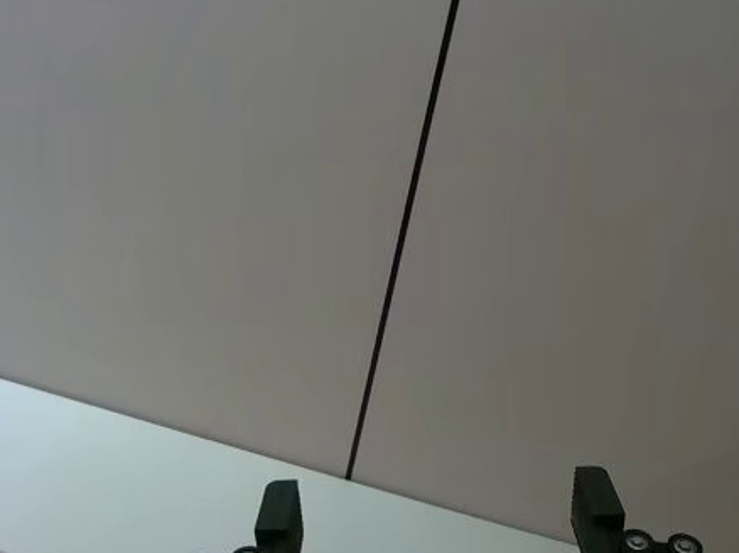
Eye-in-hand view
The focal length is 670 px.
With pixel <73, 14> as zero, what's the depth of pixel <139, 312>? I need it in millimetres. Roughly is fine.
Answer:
70
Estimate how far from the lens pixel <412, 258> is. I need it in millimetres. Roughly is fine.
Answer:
415
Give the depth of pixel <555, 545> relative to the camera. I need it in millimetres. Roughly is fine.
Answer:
471
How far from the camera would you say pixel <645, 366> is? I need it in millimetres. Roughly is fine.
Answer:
402
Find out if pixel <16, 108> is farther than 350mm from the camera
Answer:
yep
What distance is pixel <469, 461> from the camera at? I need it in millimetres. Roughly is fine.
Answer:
461
